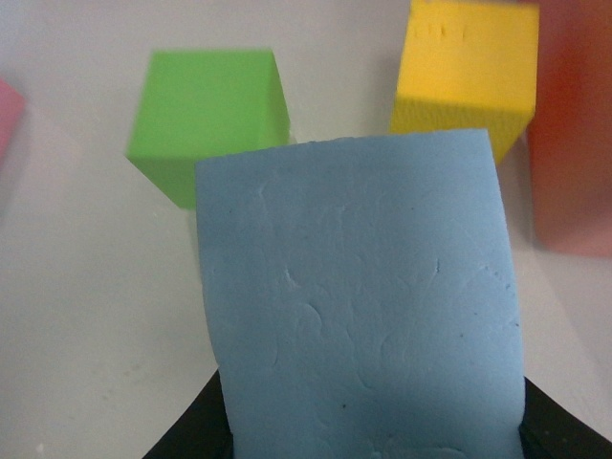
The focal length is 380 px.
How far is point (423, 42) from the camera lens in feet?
0.577

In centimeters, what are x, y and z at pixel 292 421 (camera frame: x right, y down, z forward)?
(-0.2, 3.1, 6.3)

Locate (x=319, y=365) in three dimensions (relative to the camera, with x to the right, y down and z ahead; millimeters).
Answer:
(2, 22, 63)

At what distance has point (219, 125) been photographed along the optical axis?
0.551ft

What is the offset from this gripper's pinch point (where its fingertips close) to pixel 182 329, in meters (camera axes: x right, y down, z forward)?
(-0.076, 0.030, 0.107)

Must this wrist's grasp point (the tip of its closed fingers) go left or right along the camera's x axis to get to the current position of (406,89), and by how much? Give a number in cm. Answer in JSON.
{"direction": "right", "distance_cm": 3.6}

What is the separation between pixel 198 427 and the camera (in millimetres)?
64

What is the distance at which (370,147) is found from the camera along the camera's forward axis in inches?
2.66

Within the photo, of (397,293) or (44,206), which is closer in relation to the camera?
(397,293)

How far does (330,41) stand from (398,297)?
0.246m

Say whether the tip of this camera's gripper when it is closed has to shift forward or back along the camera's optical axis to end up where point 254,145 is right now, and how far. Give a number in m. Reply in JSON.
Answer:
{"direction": "forward", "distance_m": 0.064}

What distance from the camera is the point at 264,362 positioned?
0.064 m

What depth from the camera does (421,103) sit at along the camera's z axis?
0.556ft

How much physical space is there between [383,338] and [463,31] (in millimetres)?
169

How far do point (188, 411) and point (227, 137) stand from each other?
12.4 centimetres

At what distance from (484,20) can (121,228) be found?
22.4 centimetres

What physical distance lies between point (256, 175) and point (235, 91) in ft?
0.396

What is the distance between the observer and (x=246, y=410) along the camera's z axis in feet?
0.211

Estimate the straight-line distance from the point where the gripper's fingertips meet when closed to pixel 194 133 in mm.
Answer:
111

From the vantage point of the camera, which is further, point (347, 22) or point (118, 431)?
point (347, 22)

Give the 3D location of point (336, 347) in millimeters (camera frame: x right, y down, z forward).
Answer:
(5, 19, 63)

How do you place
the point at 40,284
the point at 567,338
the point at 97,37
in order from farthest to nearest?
1. the point at 97,37
2. the point at 40,284
3. the point at 567,338

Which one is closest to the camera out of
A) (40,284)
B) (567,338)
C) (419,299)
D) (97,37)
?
(419,299)

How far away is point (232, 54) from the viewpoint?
180 mm

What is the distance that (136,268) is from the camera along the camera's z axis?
0.726 feet

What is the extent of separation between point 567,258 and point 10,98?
354mm

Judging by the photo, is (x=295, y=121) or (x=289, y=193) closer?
(x=289, y=193)
